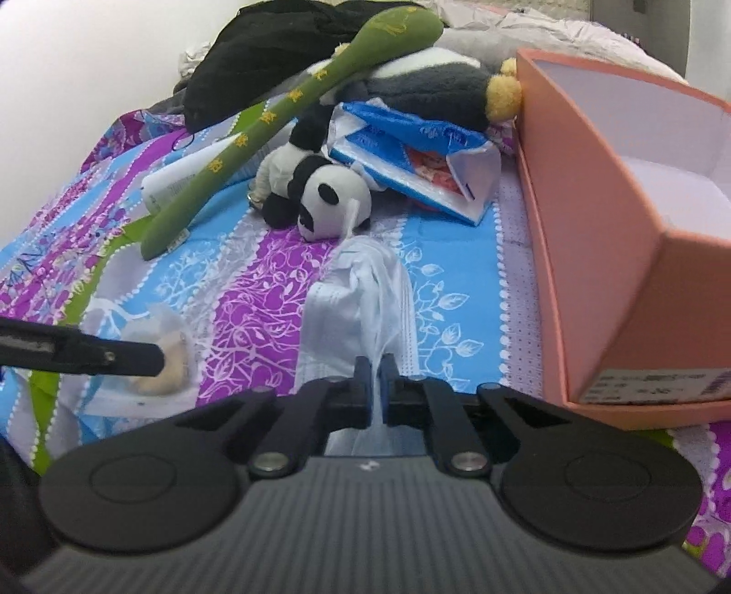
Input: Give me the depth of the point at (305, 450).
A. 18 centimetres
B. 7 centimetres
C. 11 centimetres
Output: B
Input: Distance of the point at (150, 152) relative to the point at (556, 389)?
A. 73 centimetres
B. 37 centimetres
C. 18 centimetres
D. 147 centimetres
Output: A
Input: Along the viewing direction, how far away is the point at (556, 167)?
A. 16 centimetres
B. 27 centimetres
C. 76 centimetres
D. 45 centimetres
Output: A
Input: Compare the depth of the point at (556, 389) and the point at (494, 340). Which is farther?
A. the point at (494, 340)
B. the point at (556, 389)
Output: A
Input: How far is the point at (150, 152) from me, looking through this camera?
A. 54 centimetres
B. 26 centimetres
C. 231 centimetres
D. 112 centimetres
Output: A
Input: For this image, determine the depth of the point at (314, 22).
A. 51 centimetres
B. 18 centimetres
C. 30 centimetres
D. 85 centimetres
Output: A
